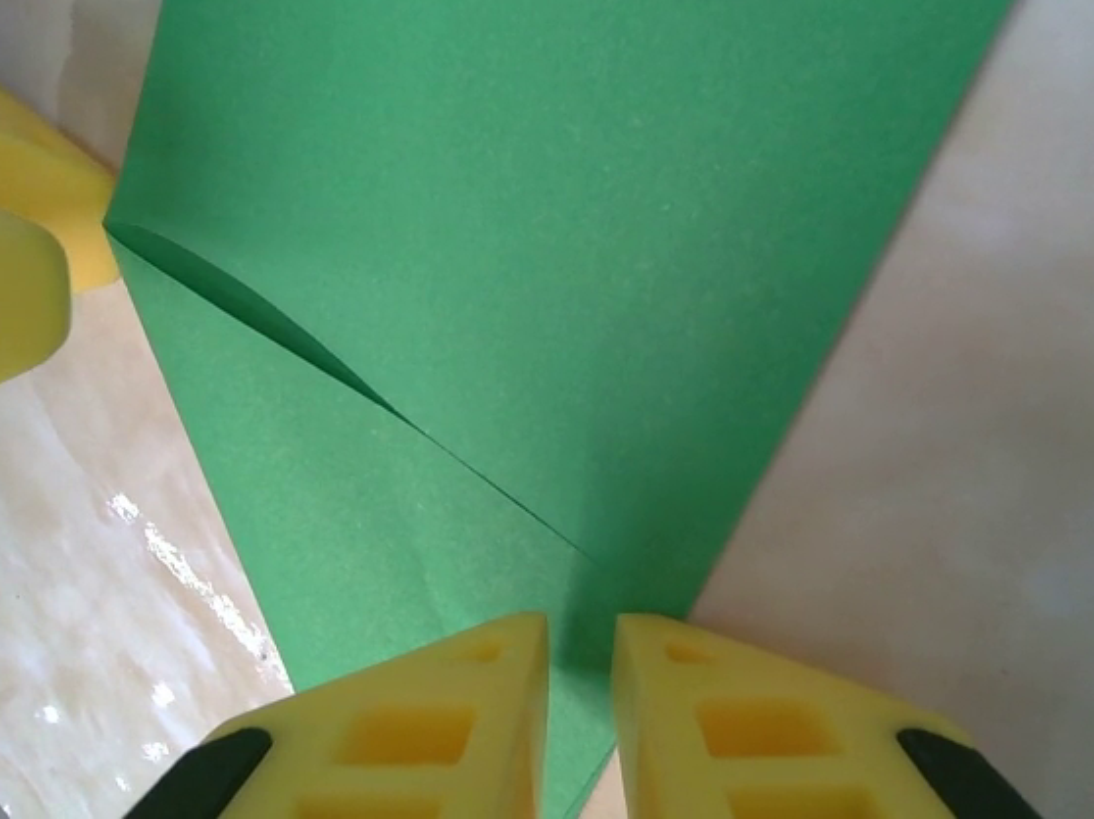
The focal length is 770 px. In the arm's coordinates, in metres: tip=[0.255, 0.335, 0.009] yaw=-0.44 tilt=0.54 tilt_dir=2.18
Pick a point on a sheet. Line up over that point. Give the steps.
Sheet: pixel (544, 175)
Where the gripper would land: (588, 648)
Gap right in the image ≈ -0.003 m
Gap up in the image ≈ 0.056 m
Image right, in the arm's axes = (cos(yaw), sin(yaw)) = (cos(-0.44), sin(-0.44)) = (0.905, -0.426)
Image up, in the arm's axes = (-sin(yaw), cos(yaw)) = (0.426, 0.905)
Move = gap right × image right + gap up × image up = -0.003 × (0.905, -0.426) + 0.056 × (0.426, 0.905) = (0.021, 0.052) m
New position = tip + move = (0.255, 0.335) + (0.021, 0.052) = (0.276, 0.387) m
Distance to move = √(0.021² + 0.052²) = 0.056 m
Lined up to begin with (within 0.02 m)? 0.056 ≥ 0.02, so no
